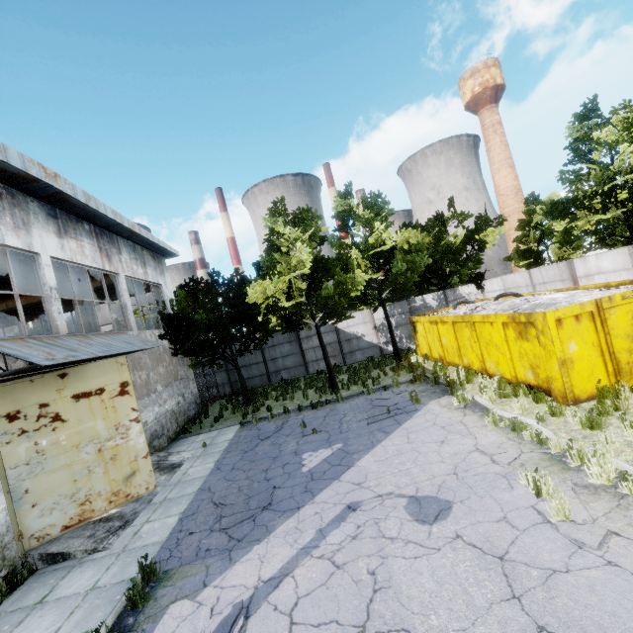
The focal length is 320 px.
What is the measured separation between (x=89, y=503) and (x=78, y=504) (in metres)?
0.22

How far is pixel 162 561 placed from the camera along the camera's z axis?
20.8 ft

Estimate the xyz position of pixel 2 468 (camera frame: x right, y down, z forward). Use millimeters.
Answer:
(-7120, 3442, 7176)

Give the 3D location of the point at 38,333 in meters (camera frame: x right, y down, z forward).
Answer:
(-24.55, 1.53, 27.91)

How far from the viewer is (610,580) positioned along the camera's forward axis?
12.6ft

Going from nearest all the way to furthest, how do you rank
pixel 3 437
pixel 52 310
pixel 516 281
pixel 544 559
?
pixel 544 559 < pixel 3 437 < pixel 52 310 < pixel 516 281

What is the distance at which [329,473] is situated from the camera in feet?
26.9

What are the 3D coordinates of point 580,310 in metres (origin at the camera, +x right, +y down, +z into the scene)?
(7.10, -0.17, 8.53)

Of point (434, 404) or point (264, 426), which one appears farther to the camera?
point (264, 426)

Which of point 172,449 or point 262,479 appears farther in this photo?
point 172,449

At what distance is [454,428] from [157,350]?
1359 cm

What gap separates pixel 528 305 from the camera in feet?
36.7

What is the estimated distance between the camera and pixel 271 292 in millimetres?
15555

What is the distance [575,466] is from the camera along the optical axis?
19.9 ft

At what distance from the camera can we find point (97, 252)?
41.8ft

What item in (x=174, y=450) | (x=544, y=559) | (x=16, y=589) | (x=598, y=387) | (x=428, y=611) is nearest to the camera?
(x=428, y=611)

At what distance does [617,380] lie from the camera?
8.49 metres

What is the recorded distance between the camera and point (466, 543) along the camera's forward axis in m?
4.92

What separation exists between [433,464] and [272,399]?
12.5 metres

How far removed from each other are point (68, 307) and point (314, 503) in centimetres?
1943

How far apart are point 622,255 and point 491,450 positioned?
40.4 feet

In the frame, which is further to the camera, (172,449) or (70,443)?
(172,449)

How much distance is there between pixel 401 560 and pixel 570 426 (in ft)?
18.1
